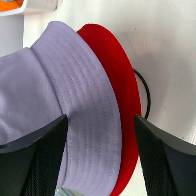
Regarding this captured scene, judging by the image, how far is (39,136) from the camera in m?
0.094

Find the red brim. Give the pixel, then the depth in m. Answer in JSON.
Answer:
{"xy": [123, 85], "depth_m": 0.168}

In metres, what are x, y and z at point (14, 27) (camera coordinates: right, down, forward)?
(-0.370, -0.310, 0.710)

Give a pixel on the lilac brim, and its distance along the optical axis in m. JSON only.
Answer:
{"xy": [88, 122], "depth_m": 0.156}

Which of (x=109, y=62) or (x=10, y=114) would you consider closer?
(x=10, y=114)

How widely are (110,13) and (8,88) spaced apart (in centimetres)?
27.8

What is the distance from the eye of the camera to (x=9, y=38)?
0.707 m

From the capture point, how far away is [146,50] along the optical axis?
0.282 m

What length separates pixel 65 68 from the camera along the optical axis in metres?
0.160

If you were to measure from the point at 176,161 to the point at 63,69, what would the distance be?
0.129 metres

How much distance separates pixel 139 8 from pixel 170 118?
0.668ft

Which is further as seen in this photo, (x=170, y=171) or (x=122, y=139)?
(x=122, y=139)

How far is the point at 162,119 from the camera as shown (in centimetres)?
26.4

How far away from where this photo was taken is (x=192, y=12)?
22.6 centimetres

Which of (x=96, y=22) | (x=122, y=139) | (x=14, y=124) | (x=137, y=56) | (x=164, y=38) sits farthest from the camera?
(x=96, y=22)

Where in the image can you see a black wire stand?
(148, 94)

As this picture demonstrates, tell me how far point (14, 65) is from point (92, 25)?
9.8 cm

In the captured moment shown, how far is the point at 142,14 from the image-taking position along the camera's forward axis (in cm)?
28.4

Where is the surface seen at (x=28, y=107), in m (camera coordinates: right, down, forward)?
(-0.064, 0.008, 0.148)

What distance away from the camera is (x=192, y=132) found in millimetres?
231
